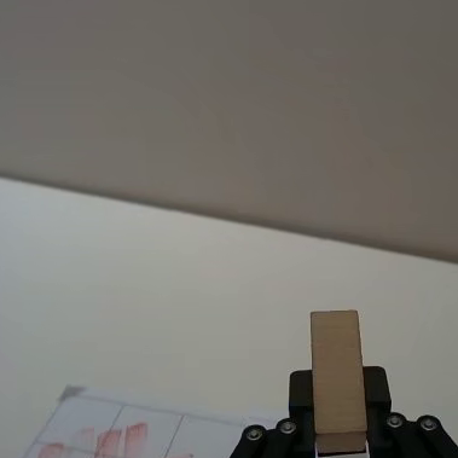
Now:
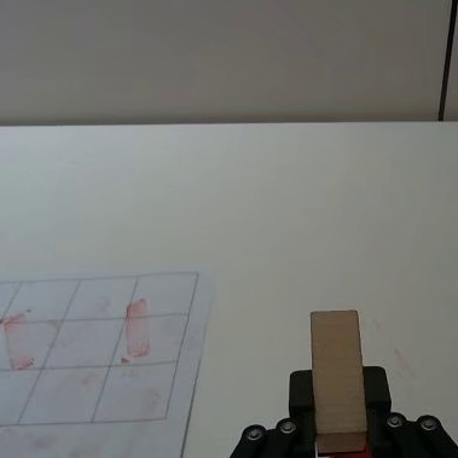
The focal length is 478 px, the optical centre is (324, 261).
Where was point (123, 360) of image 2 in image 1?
out of view
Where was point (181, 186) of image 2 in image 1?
hidden
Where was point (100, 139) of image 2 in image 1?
[265, 249]
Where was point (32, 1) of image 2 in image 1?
[236, 111]
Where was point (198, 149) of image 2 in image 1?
[368, 283]
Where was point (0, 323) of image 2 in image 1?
out of view
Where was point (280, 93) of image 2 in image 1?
out of view
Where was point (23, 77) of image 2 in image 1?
[199, 171]
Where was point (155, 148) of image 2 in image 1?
[322, 272]
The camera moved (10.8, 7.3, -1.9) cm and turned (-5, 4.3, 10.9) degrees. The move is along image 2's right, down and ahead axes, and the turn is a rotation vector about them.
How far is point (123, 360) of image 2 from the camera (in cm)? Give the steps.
Same point in image 1: out of view, so can't triangulate
Depth by eye ≈ 27.0 cm
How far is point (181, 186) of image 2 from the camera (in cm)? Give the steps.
Same point in image 1: hidden, so can't triangulate
Depth by eye ≈ 36.0 cm
